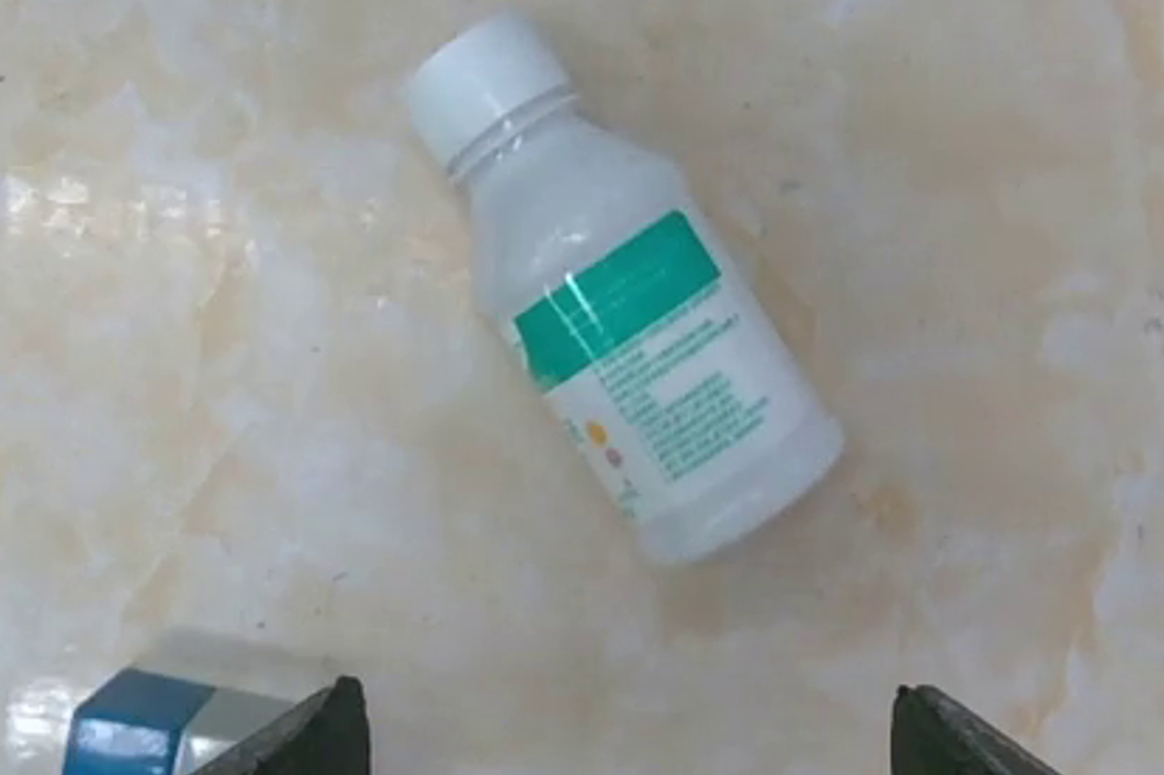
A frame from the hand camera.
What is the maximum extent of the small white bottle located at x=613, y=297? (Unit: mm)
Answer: 98
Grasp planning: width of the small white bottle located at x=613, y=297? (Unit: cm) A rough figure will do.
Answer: 4
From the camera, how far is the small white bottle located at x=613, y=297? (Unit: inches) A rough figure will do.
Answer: 8
